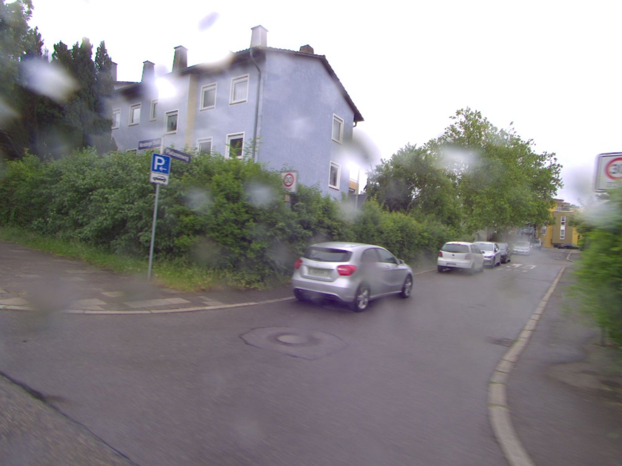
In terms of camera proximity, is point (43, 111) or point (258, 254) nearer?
point (258, 254)

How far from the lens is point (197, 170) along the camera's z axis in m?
9.80

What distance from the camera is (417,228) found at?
60.4 feet

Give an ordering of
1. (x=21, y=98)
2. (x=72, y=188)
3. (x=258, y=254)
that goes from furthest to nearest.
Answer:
(x=21, y=98) > (x=72, y=188) > (x=258, y=254)

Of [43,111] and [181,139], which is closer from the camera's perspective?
[43,111]

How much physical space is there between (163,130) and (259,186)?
13780mm

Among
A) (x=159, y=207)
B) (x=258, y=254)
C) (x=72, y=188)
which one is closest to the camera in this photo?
(x=159, y=207)

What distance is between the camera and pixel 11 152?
17501mm

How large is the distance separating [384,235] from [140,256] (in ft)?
30.6

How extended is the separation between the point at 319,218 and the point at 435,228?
457 inches

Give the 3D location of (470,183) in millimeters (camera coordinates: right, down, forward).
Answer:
(19081, -5680, 45070)

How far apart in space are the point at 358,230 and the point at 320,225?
7.84ft

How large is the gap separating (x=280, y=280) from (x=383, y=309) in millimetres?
3141

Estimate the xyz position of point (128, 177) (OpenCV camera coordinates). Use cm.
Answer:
(-512, -149, 1109)

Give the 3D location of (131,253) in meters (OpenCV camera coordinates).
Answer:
(-5.03, 0.56, 11.00)

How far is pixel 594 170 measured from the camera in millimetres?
6612

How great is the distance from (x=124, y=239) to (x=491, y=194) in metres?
42.0

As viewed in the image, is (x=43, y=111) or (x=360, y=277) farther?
(x=43, y=111)

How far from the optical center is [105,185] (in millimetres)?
11381

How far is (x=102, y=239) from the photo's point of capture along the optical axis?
11960mm

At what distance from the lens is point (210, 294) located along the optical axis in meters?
8.74

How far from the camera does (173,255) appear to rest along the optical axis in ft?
33.4

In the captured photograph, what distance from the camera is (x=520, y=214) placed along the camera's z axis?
4439 cm
